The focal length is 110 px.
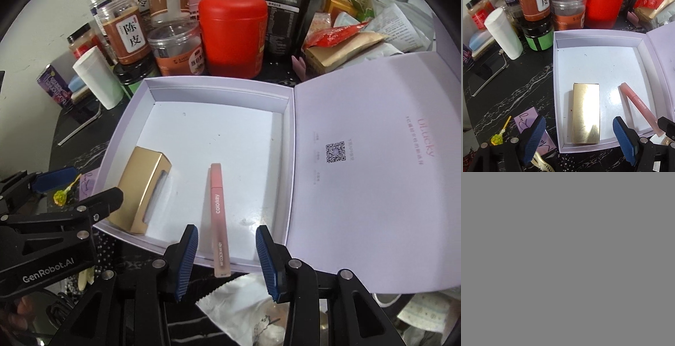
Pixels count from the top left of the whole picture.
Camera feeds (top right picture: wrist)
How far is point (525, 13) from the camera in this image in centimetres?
17.9

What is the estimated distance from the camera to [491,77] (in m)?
0.244

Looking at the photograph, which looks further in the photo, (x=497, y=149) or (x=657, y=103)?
(x=657, y=103)

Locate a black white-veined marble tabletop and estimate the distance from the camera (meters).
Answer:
(508, 88), 0.238 meters

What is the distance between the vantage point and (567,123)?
20.5 cm

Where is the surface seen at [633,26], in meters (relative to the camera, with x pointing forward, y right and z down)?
(0.294, 0.209, -0.199)

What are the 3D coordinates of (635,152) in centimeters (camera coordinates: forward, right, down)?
(6.0, 4.6, 4.7)

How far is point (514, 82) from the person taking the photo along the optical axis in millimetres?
242

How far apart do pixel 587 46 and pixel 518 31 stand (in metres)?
0.195

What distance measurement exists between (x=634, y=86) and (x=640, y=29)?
224 mm

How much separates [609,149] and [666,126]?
12.6cm

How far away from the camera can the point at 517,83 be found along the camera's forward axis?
0.240m

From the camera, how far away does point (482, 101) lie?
22.8 cm

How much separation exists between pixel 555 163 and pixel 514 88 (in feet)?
0.597

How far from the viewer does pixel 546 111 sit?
0.716 feet

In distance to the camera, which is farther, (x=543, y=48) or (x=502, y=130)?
(x=543, y=48)

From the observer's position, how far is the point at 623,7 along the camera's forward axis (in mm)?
268

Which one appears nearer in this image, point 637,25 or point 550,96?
point 550,96
